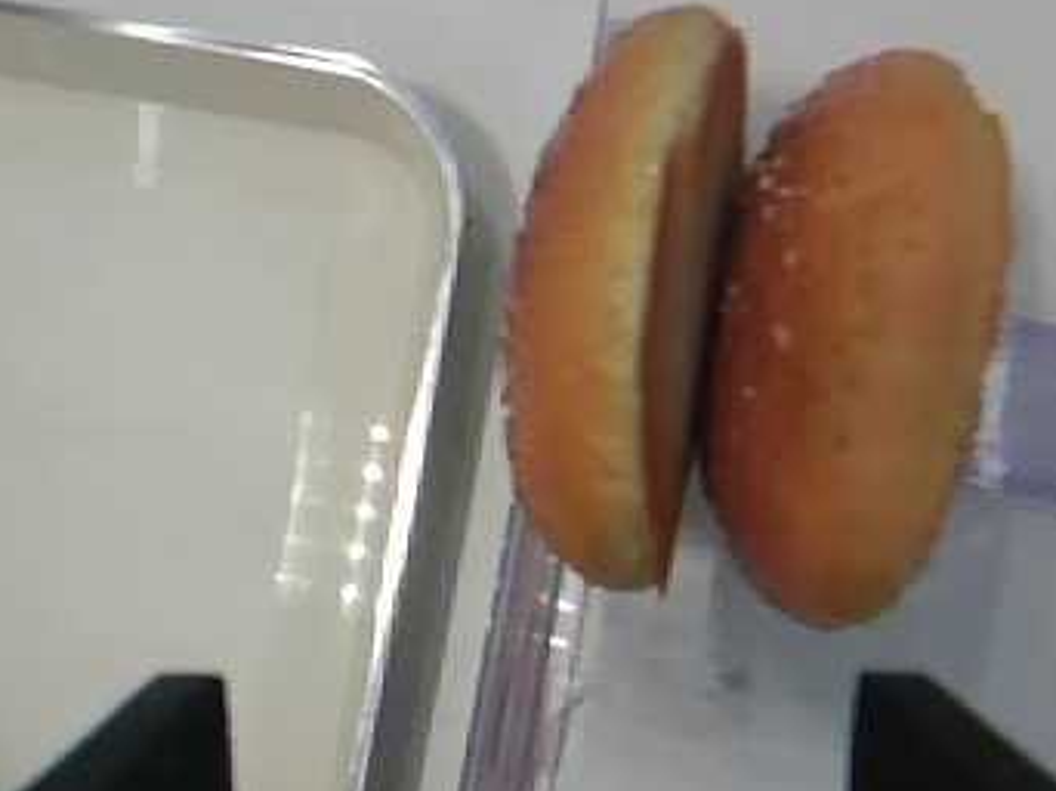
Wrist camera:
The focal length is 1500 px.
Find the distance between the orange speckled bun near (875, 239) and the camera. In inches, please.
~8.1 inches
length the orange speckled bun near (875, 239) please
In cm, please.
~8.6 centimetres
